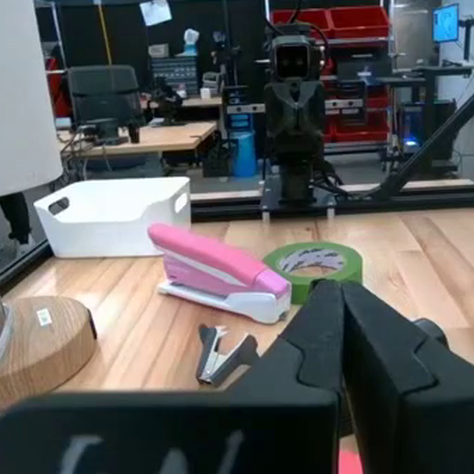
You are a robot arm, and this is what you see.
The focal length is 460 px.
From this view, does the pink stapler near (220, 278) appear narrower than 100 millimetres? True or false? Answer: True
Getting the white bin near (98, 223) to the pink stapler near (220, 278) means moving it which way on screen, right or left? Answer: Right
